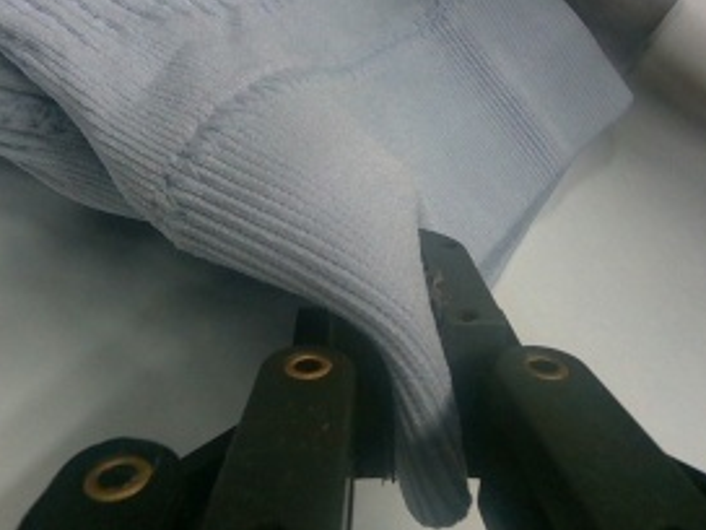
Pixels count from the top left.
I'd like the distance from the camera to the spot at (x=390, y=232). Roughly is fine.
Somewhere near 9 cm.
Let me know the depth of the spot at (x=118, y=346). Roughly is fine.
Close to 12 cm.
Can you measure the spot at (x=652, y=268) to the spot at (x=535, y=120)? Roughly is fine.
My estimate is 6 cm.
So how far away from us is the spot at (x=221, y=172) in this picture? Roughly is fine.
8 cm.
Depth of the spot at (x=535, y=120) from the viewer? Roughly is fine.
Roughly 18 cm from the viewpoint.
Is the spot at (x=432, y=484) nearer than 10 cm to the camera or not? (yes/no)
Yes.
